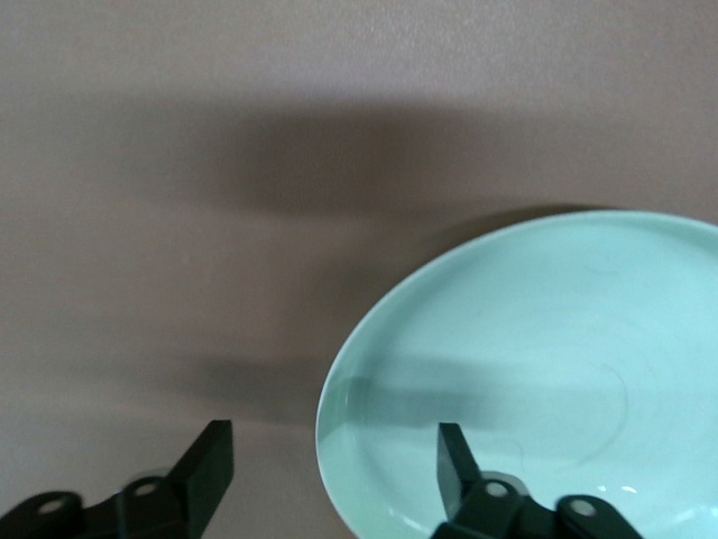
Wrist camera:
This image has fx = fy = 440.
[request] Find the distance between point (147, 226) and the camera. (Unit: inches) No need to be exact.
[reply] Close to 6 in.
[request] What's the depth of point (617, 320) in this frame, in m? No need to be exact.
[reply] I'd estimate 0.16 m.
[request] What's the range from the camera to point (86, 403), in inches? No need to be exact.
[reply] Its depth is about 7 in.
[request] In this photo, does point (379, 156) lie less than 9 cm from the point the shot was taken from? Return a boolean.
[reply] False
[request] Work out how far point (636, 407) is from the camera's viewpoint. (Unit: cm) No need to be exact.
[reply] Estimated at 17 cm.
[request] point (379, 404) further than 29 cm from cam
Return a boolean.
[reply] False
